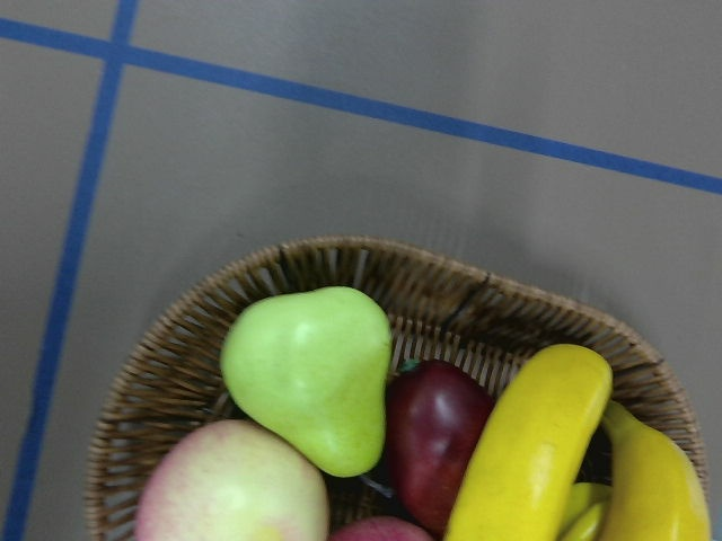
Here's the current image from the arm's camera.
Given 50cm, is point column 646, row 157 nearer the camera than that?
Yes.
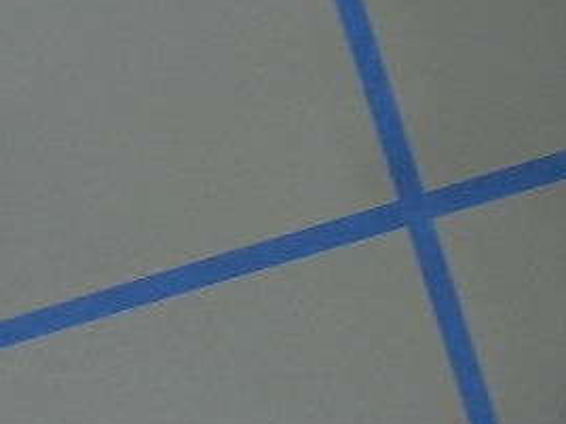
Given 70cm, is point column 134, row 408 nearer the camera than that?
Yes.
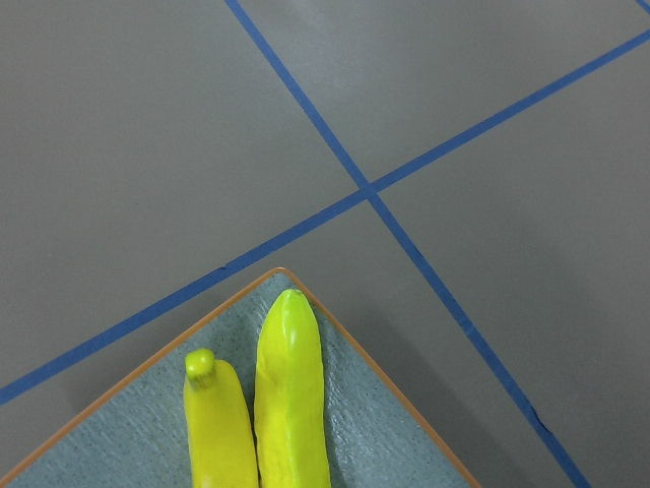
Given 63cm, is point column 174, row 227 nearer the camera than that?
Yes.
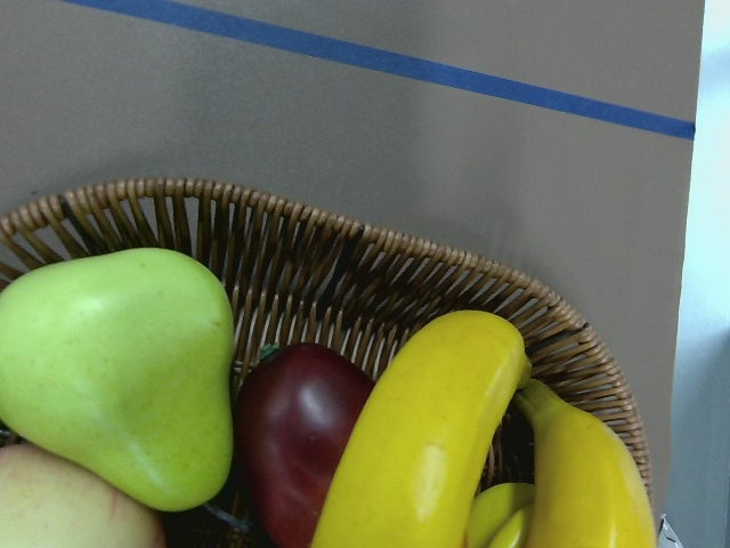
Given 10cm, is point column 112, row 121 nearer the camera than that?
No.
